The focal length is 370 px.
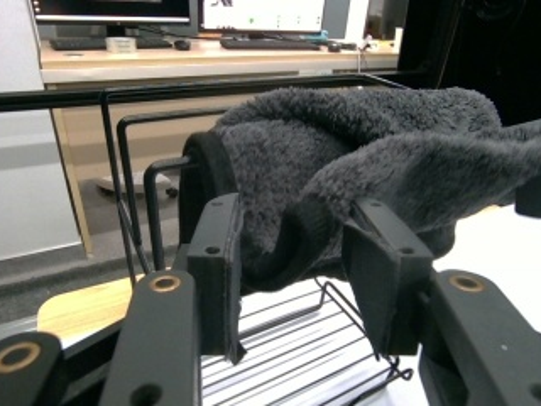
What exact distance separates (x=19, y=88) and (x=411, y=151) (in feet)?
4.210

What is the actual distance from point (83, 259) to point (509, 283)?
1.403m

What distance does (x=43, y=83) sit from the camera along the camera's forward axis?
1.090 metres

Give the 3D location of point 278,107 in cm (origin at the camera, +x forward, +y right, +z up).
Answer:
(14.1, 0.3, 3.7)

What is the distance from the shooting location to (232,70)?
1.379 meters

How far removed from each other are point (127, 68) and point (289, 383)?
3.705 ft

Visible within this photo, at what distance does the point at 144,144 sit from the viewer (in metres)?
1.379

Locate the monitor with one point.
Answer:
(261, 10)

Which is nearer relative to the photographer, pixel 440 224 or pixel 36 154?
pixel 440 224

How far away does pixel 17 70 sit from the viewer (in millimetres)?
1041

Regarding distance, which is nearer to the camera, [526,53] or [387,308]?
[387,308]

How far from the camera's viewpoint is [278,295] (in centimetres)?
45.2

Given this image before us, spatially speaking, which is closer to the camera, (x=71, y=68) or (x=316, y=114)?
(x=316, y=114)

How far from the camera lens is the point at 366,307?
86 mm

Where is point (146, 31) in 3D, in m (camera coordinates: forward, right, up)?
(1.590, -0.550, 0.758)

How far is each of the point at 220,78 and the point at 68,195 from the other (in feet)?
2.299

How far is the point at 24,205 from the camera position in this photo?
1.218m

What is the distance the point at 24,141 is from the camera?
113.5 cm
